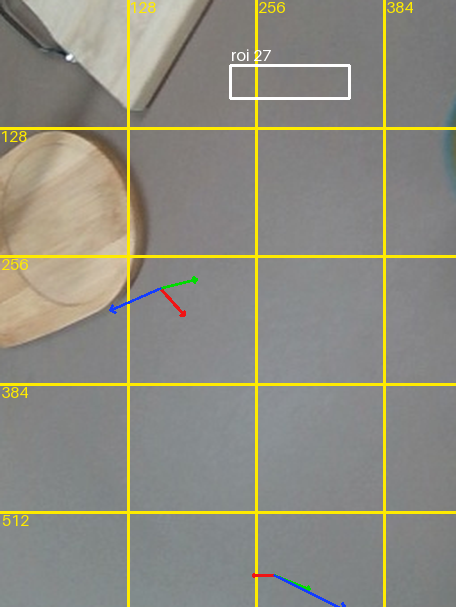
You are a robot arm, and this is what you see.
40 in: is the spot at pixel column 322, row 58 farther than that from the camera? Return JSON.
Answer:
{"answer": false}
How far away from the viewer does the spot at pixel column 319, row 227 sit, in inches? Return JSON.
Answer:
{"answer_in": 16.6}
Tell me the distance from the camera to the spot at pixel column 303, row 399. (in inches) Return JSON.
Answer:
{"answer_in": 17.9}
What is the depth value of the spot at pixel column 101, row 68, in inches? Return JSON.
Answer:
{"answer_in": 18.1}
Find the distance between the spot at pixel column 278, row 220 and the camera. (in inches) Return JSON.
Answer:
{"answer_in": 17.1}
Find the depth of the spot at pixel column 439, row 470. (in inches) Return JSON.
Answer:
{"answer_in": 16.3}
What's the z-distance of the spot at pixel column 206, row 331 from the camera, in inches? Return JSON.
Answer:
{"answer_in": 19.0}
